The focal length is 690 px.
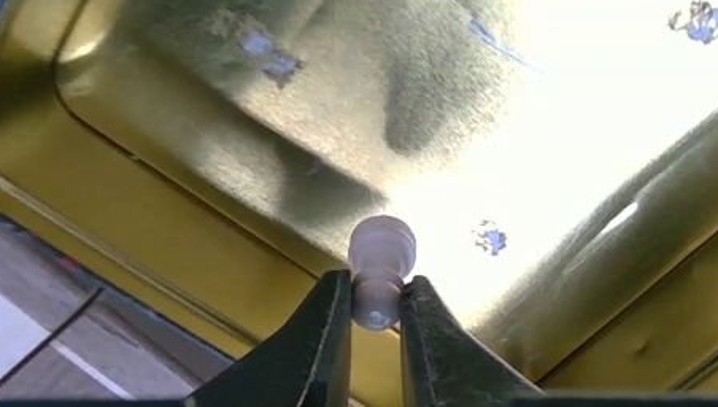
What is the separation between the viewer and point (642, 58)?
16.6cm

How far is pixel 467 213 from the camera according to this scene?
19.1cm

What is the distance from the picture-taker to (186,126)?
0.612 feet

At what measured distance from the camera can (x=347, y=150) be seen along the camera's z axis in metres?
0.185

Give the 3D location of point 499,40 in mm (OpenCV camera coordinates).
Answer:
(35, -40, 168)

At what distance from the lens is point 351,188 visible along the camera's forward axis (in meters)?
0.191

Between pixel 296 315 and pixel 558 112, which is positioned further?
pixel 558 112

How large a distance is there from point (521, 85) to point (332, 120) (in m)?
0.050

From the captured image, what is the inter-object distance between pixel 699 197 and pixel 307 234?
0.109 meters

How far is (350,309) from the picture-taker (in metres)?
0.137

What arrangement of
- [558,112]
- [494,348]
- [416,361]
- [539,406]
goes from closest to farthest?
[539,406] → [416,361] → [558,112] → [494,348]

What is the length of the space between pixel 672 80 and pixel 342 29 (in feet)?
0.273

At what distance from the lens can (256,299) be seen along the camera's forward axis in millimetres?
176

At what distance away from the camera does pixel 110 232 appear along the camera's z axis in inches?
6.29

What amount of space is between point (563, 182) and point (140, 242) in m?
0.109

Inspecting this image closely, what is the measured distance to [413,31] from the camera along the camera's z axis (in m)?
0.169

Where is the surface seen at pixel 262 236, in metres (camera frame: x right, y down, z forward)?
(-0.027, 0.009, 0.198)

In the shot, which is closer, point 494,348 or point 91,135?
point 91,135

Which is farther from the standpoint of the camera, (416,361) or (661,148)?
(661,148)

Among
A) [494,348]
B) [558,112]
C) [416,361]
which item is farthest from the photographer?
[494,348]

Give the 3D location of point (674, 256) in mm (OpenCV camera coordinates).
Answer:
(89, 15, 190)

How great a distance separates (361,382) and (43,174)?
0.292ft

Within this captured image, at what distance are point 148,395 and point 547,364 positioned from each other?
0.121 metres
